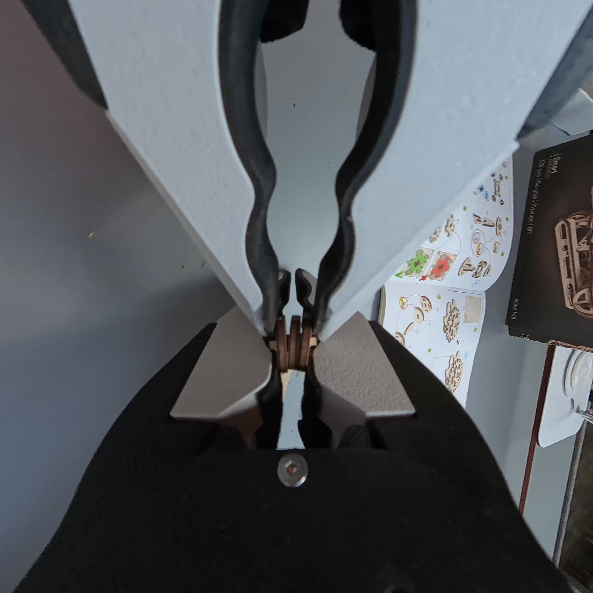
The depth of point x=97, y=314 is 11.8 centimetres.
The depth of point x=373, y=325 is 9.5 centimetres.
The depth of point x=166, y=111 is 3.8 centimetres.
The depth of point x=155, y=425 is 6.2 centimetres.
